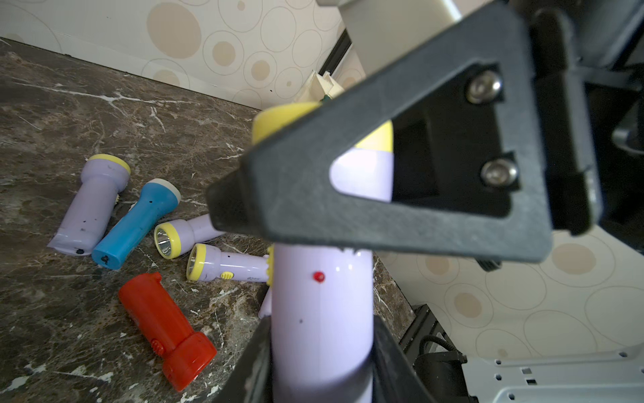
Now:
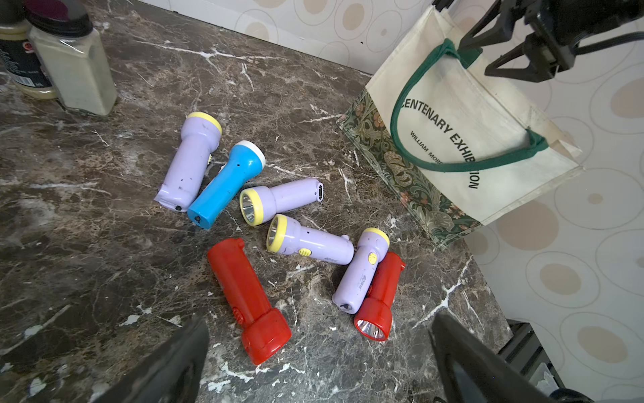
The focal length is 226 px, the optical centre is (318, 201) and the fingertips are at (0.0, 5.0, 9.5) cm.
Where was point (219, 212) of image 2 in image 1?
[131, 250]
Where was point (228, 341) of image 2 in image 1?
[147, 379]
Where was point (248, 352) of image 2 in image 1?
[170, 382]
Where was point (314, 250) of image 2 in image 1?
[236, 272]
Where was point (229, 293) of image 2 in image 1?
[146, 326]
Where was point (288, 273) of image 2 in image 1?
[212, 299]
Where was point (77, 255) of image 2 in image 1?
out of view
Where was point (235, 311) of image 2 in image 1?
[154, 343]
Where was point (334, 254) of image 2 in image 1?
[256, 272]
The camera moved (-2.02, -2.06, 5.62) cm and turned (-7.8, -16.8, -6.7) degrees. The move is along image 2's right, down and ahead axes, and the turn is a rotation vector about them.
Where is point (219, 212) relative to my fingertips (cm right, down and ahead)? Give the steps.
In image 1: (131, 250)
Lens distortion: small, but non-square pixels can throw off triangulation
Depth ≈ 27.0 cm
Right of the camera = (x - centre x) × depth / focal length = (219 - 318) × 27.0 / 226 = -11.8 cm
Down from the camera = (y - centre y) × depth / focal length = (212 - 201) × 27.0 / 226 = 1.3 cm
Offset = (right, down, depth) - fingertips = (-11.8, 1.3, 27.0) - (0.0, 5.0, 9.5) = (-11.8, -3.7, 17.5) cm
Would closing now pinch that exact spot? no
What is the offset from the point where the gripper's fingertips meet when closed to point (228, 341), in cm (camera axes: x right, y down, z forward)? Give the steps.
In image 1: (147, 379)
Lens distortion: small
Corrected for the turn = (147, 379) rotated by (7.8, 16.8, 6.7) degrees = (230, 299)
Parallax in y = 299 - 341 = -42 px
Pixels from centre = 299 - 201 = 98 px
Depth = (focal length × move down - pixels from centre × move ahead) / parallax = (226 × (-2.06) - 98 × 5.62) / (-42) = (-465.56 - 550.76) / (-42) = -1016.32 / (-42) = 24.2 cm
Right of the camera ≈ -9.7 cm
Down from the camera ≈ 14.1 cm
Offset = (right, down, depth) - fingertips = (-9.7, 14.1, 24.2) - (0.0, 5.0, 9.5) = (-9.7, 9.1, 14.7) cm
Would closing now pinch that exact spot? no
